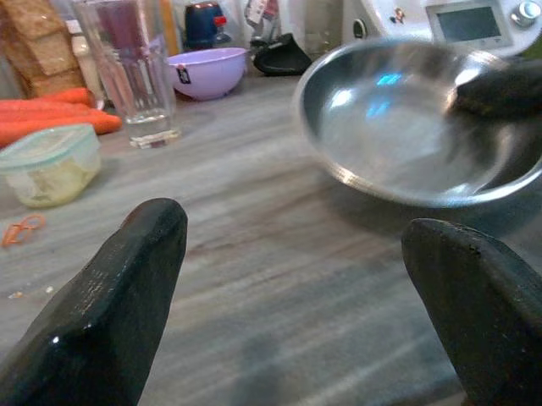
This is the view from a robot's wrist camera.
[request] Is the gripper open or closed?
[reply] The gripper is open.
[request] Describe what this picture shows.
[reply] A gripper's two dark fingers reach over a grey wood-look surface with a shiny metal bowl, a clear glass, carrots, a small lidded container and a purple bowl.
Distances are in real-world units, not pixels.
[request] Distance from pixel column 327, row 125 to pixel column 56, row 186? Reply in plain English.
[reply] About 226 mm, straight-line.
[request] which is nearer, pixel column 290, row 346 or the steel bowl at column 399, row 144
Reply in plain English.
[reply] Looks like pixel column 290, row 346.
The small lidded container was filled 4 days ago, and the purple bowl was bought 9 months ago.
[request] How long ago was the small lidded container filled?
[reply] 4 days ago
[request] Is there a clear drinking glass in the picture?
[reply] Yes, there is.
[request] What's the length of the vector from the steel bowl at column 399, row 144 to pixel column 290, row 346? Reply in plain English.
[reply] Just about 168 mm.
